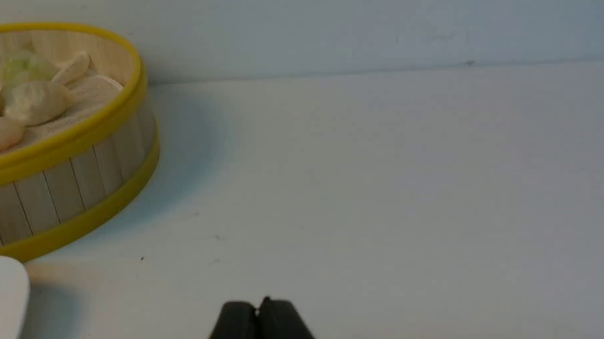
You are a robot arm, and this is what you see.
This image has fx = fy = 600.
1. Before I go further, how long is the whitish dumpling at (37, 100)?
Approx. 50 mm
2. How much jaw opening does the whitish dumpling at (37, 100) require?
Approx. 34 mm
3. Which would the camera see as farther away: the steamer basket at (10, 204) or the whitish dumpling at (37, 100)?
The whitish dumpling
